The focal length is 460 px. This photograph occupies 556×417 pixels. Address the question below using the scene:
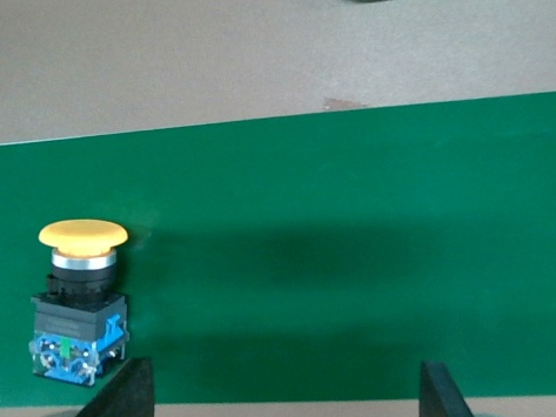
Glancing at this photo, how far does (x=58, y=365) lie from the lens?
0.761 feet

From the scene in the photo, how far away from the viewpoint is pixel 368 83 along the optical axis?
0.920 feet

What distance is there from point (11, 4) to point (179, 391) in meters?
0.277

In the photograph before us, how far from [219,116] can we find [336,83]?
80 mm

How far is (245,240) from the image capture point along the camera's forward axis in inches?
9.23

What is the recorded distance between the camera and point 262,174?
228mm

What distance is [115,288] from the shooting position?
252 millimetres

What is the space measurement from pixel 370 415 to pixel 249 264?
0.157 metres

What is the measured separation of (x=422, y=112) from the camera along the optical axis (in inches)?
8.23

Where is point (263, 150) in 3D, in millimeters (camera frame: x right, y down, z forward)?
(-7, -28, 226)

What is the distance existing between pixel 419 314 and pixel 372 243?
43mm

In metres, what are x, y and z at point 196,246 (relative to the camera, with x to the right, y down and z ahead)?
(-0.041, 0.019, 0.240)

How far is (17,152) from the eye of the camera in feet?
0.826

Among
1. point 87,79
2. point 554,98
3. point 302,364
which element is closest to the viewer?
point 554,98

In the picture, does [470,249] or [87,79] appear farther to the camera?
[87,79]

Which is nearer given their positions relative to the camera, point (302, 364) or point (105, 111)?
point (302, 364)

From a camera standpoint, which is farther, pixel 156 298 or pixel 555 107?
pixel 156 298

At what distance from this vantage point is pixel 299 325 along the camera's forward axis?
234mm

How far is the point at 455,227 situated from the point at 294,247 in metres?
0.080

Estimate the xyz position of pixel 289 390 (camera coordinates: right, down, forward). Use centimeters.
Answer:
(0.6, 9.6, 23.9)

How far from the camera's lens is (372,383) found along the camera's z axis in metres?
0.229

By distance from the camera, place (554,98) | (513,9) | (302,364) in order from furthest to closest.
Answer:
(513,9) → (302,364) → (554,98)

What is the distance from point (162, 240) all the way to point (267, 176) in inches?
2.56
